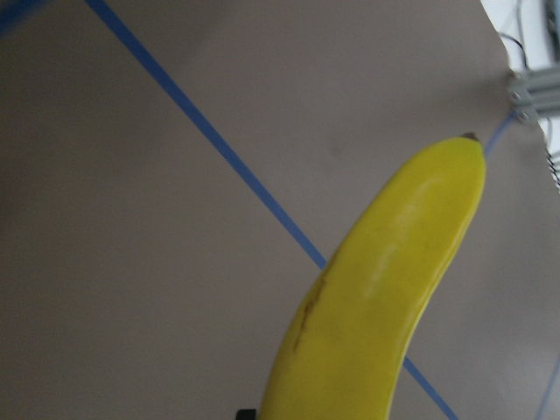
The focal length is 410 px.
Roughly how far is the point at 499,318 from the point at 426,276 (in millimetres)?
502

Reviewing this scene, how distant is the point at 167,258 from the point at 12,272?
9.6cm

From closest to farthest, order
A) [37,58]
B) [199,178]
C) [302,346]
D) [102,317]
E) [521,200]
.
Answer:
1. [302,346]
2. [37,58]
3. [102,317]
4. [199,178]
5. [521,200]

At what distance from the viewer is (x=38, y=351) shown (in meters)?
0.256

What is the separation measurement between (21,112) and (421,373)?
46.0cm

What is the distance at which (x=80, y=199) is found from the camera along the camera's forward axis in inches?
10.46

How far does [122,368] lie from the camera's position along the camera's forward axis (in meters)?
0.285

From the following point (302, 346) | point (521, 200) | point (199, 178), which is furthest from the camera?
point (521, 200)

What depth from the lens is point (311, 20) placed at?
359mm

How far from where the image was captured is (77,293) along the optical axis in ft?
0.876

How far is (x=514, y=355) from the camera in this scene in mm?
580

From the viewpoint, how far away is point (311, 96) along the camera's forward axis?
1.192 ft

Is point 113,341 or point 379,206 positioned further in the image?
point 113,341

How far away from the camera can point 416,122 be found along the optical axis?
442 millimetres

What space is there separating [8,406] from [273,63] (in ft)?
1.008

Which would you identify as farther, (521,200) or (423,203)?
(521,200)

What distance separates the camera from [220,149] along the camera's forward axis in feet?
1.044

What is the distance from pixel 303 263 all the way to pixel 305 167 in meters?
0.087

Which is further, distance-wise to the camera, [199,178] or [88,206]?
[199,178]

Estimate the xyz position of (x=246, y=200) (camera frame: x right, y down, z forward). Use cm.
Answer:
(-2.8, -0.9, 33.3)

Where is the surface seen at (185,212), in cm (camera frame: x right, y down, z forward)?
(-7.1, 0.0, 30.5)

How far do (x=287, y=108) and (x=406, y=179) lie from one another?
0.216 metres

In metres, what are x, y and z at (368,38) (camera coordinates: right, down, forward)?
(0.087, -0.170, 0.398)
